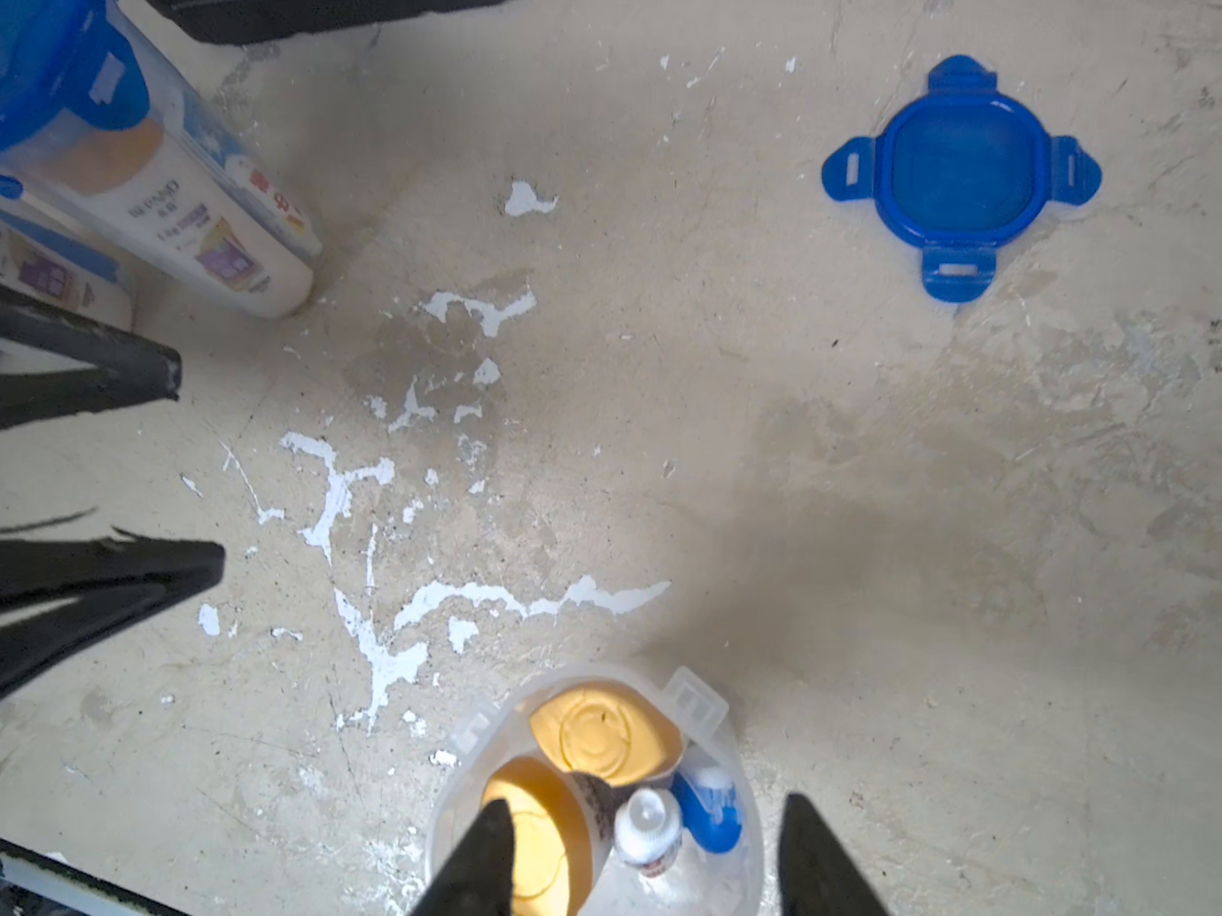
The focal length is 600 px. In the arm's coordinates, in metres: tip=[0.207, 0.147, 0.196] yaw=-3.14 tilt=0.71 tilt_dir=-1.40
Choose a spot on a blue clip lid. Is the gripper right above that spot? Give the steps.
Blue clip lid: at (961, 174)
Where the gripper would land: (678, 758)
Error right in the image ≈ 0.134 m
Error up in the image ≈ 0.245 m
Image right, in the arm's axes = (cos(yaw), sin(yaw)) = (cos(-3.14), sin(-3.14)) = (-1.000, -0.002)
Image up, in the arm's axes = (-sin(yaw), cos(yaw)) = (0.002, -1.000)
Move = error right · image right + error up · image up = 0.134 · (-1.000, -0.002) + 0.245 · (0.002, -1.000) = (-0.134, -0.245) m
New position = tip + move = (0.207, 0.147) + (-0.134, -0.245) = (0.073, -0.098) m
Distance to move = √((-0.134)² + (-0.245)²) = 0.279 m
Lined up (within 0.02 m)? 0.279 ≥ 0.02, so no
